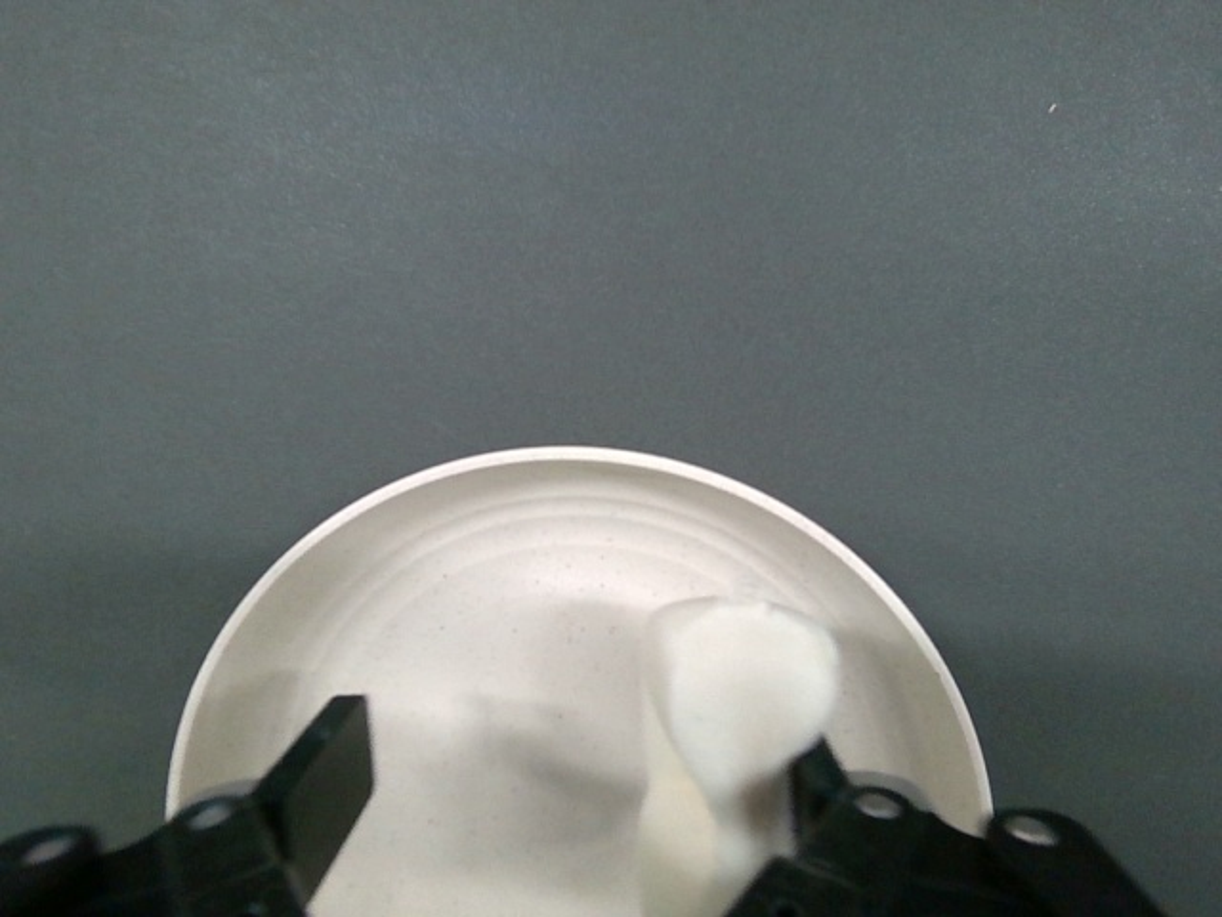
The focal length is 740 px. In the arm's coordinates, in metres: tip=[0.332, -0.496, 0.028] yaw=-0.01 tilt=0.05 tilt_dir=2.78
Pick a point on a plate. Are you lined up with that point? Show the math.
Plate: at (480, 575)
Spot straight below the gripper: (583, 691)
Offset right in the image ≈ -0.026 m
Offset up in the image ≈ 0.032 m
Image right, in the arm's axes = (cos(yaw), sin(yaw)) = (cos(-0.01), sin(-0.01)) = (1.000, -0.010)
Image up, in the arm's axes = (-sin(yaw), cos(yaw)) = (0.010, 1.000)
Move = offset right × image right + offset up × image up = -0.026 × (1.000, -0.010) + 0.032 × (0.010, 1.000) = (-0.026, 0.032) m
Goal = tip + move = (0.332, -0.496) + (-0.026, 0.032) = (0.306, -0.464) m
Length of the move = √((-0.026)² + 0.032²) = 0.041 m
Lined up (within 0.02 m)? 0.041 ≥ 0.02, so no
